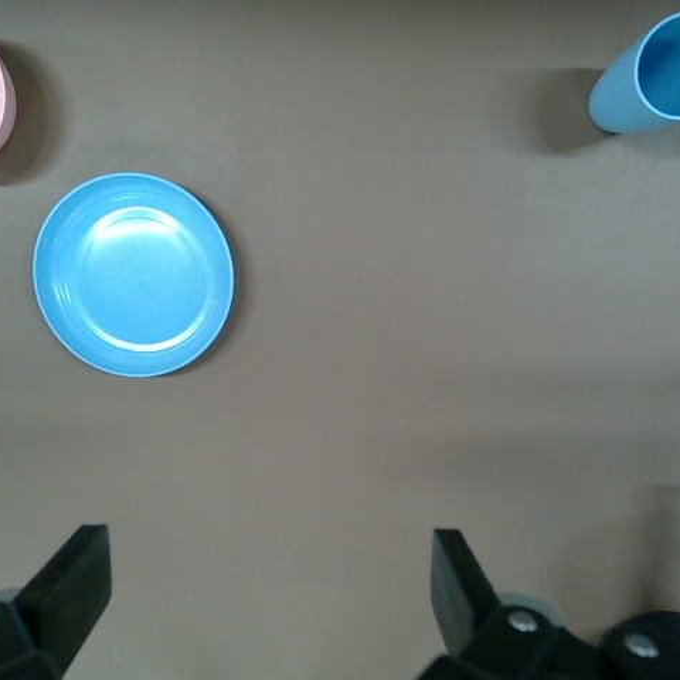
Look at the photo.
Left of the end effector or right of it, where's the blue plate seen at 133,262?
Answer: left
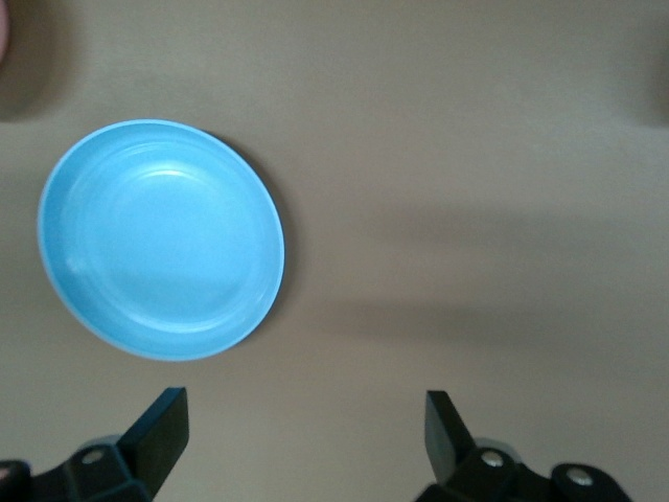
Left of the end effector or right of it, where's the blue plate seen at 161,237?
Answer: left
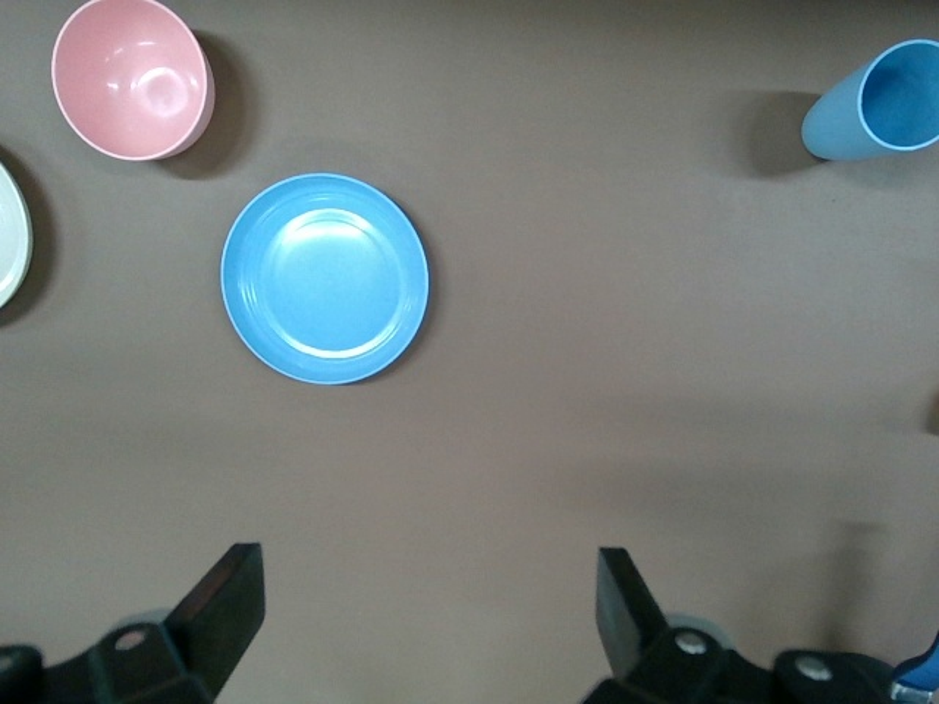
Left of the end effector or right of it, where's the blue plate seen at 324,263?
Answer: left
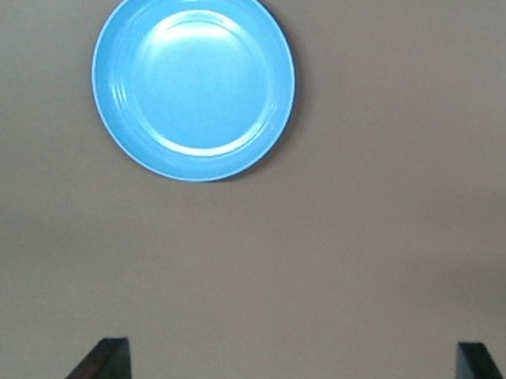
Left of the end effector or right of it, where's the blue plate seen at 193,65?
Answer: left
